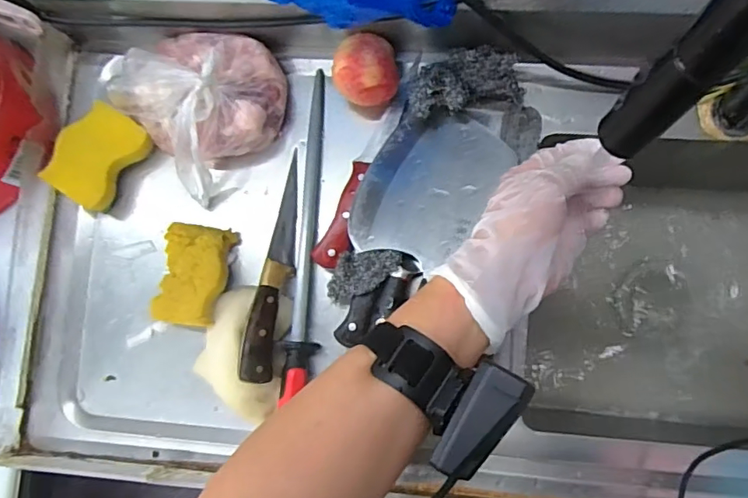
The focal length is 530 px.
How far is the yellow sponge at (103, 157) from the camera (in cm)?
56.5
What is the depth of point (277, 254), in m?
0.537
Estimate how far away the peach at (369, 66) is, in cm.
54.6
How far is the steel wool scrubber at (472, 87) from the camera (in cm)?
53.3
